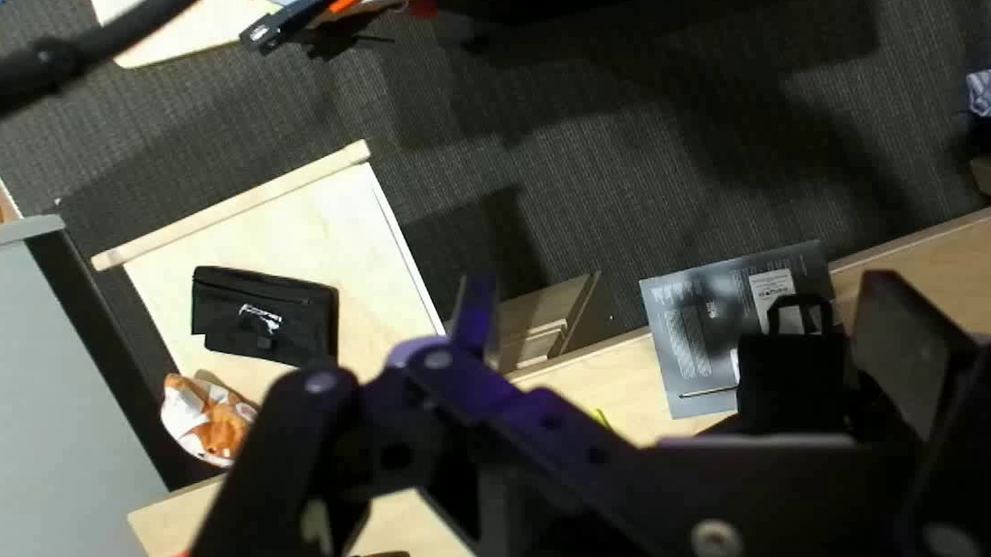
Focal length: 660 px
Figure out the length of the black pouch at (x=262, y=314). Reply in plain English. Answer: 0.169 metres.
what is distance of the black pouch at (x=262, y=314) to the camera
Reply in plain English. Answer: Depth: 0.735 metres.
